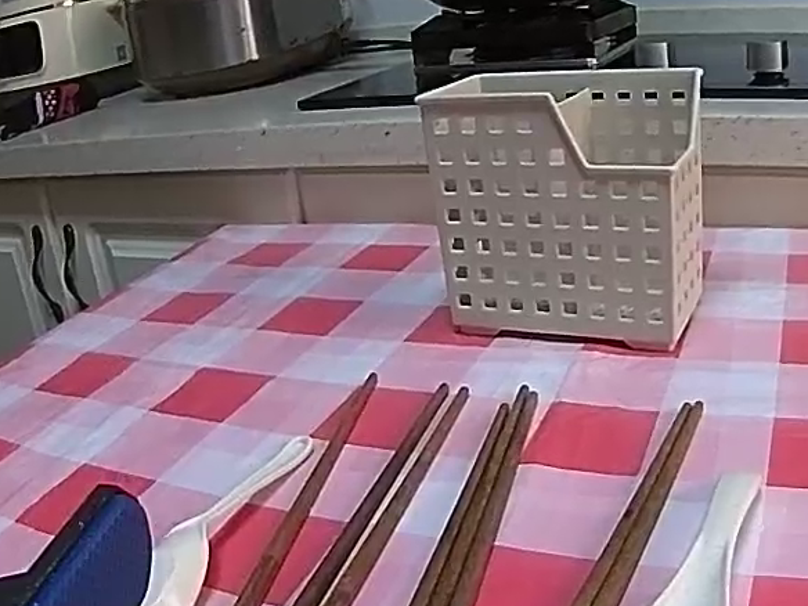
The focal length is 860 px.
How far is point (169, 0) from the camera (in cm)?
99.8
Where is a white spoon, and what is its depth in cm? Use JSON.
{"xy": [180, 554], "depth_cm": 30.5}
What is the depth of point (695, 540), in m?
0.29
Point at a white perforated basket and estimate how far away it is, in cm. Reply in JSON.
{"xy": [565, 180], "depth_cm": 45.7}
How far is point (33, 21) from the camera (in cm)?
112.6
